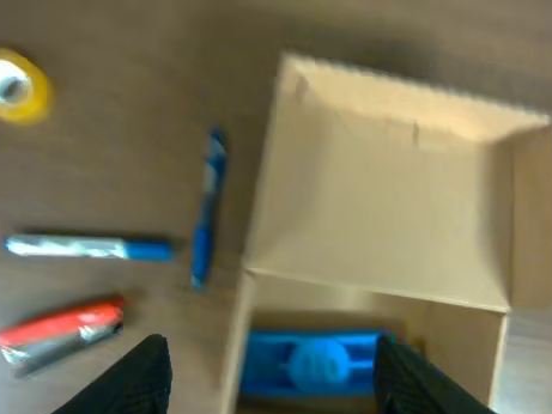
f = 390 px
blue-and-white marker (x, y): (85,249)
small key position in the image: Not in frame
